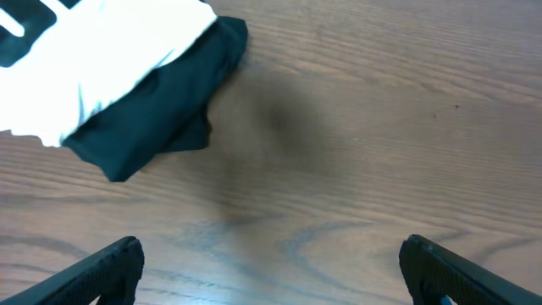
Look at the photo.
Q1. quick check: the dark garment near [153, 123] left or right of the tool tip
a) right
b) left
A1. b

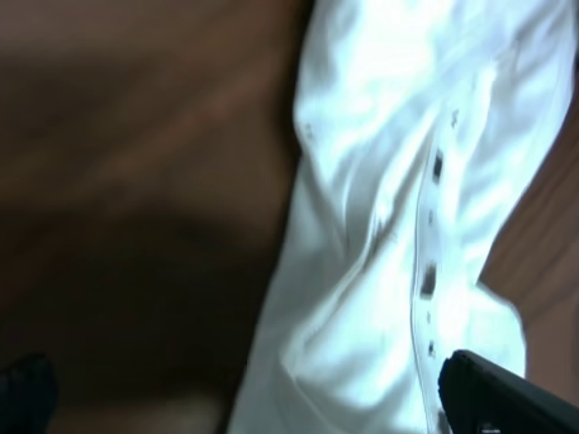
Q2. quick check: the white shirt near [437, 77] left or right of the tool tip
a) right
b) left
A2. a

